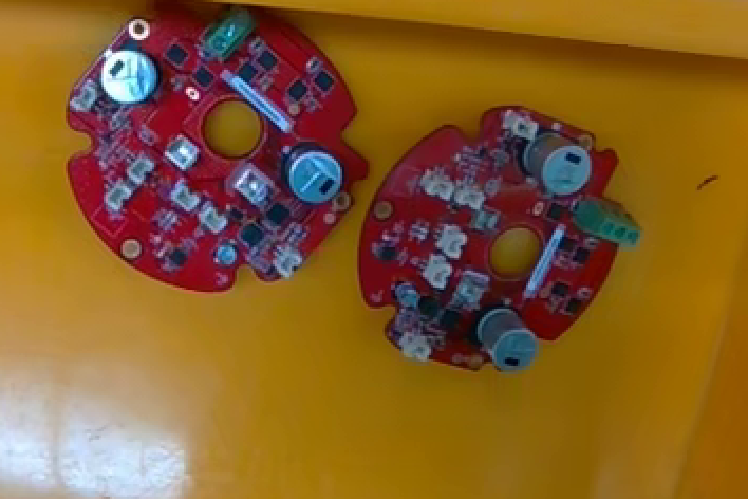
Is the gripper opening of 6 cm too narrow to fit around the round red circuit board seen at [151, 176]? (yes/no)
Yes

Give the horizontal direction the round red circuit board seen at [151, 176] has to move in to be centred in the image.
right

